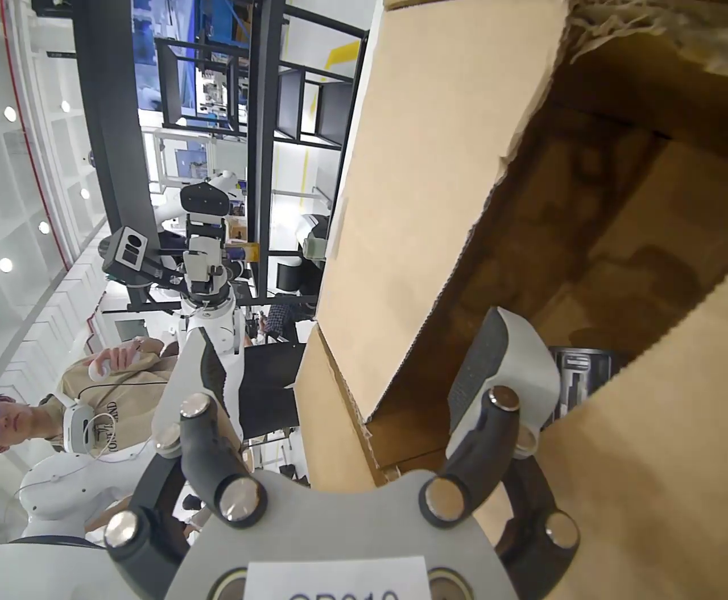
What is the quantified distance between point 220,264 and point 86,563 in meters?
0.44

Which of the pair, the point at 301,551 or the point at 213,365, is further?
the point at 213,365

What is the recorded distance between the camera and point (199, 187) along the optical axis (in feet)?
1.14

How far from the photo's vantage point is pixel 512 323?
0.266 ft

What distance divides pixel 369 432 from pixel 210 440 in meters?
0.15

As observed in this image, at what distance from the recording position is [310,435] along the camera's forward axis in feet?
0.90

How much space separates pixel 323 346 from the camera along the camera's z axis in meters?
0.26

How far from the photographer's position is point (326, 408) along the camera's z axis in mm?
243

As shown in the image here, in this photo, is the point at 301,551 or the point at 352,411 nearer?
the point at 301,551

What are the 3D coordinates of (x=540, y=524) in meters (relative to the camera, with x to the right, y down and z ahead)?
(0.044, 0.052, 0.062)

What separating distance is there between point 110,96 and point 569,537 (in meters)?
0.86

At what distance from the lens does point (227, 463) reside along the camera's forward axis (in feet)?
0.21

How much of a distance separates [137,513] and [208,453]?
20 millimetres

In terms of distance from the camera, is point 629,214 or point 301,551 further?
point 629,214

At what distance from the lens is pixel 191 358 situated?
0.288 feet

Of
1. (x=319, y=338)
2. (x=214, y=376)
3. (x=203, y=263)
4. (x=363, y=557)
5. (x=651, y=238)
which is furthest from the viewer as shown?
(x=203, y=263)

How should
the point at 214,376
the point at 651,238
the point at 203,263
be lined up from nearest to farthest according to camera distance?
the point at 214,376 → the point at 651,238 → the point at 203,263

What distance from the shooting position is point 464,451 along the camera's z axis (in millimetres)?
64

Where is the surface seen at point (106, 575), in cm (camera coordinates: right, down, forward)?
(-33.2, 36.4, 33.8)

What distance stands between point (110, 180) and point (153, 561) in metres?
0.72

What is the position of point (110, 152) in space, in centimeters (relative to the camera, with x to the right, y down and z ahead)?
(-49.1, -30.9, 52.8)

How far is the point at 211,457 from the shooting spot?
64mm
